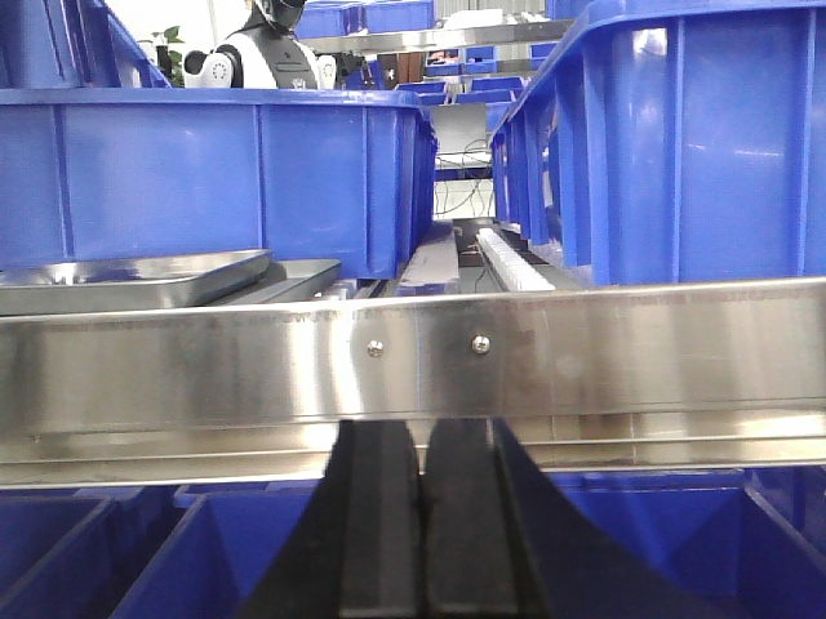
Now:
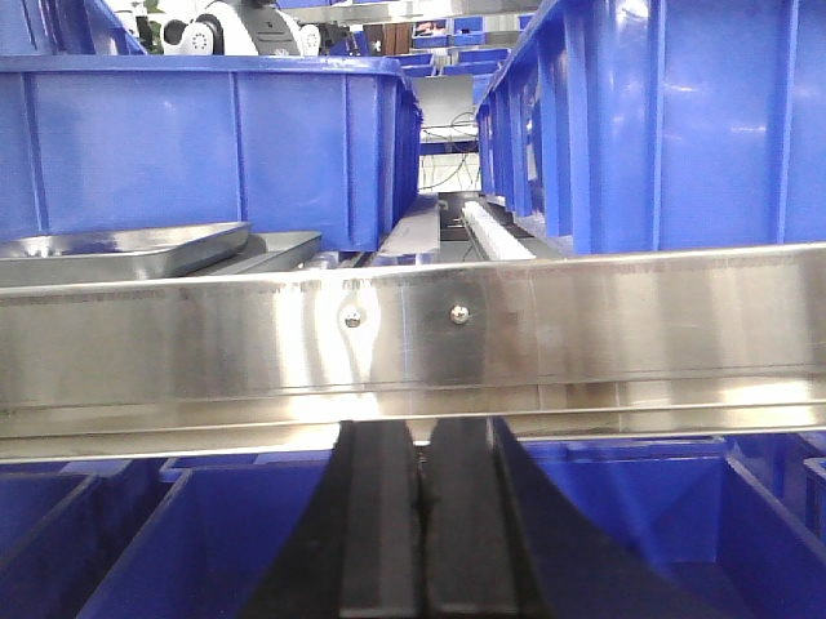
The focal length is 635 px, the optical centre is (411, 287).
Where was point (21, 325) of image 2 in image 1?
[50, 353]
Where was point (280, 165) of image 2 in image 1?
[300, 194]
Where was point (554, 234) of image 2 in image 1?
[571, 263]
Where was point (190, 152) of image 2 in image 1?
[213, 182]
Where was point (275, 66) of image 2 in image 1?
[297, 99]
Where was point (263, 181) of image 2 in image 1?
[284, 210]
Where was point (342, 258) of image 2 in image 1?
[360, 285]
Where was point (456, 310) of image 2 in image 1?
[477, 340]
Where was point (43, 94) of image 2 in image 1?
[71, 126]
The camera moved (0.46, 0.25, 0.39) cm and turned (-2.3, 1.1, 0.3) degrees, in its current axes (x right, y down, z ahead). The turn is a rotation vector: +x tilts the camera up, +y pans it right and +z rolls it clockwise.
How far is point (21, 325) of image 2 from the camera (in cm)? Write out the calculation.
Match in image 1: (50, 353)
Lens distortion: small
With the camera's turn undone = (50, 353) rotated by (2.3, -1.1, -0.3) degrees = (35, 330)
Shift in x = 35 - 21 = 14 px
Pixels from centre = 35 - 411 = -376 px
Depth = (focal length × move right - pixels from centre × move ahead) / shift = (635 × 0.46 - (-376) × 0.39) / 14 = (292.1 - (-146.64)) / 14 = 438.74 / 14 = 31.3 cm
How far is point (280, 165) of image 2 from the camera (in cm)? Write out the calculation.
Match in image 1: (300, 194)
Lens distortion: small
With the camera's turn undone = (300, 194) rotated by (2.3, -1.1, -0.3) degrees = (286, 168)
Shift in x = 286 - 280 = 6 px, too small to triangulate
Depth by eye ≈ 58.4 cm
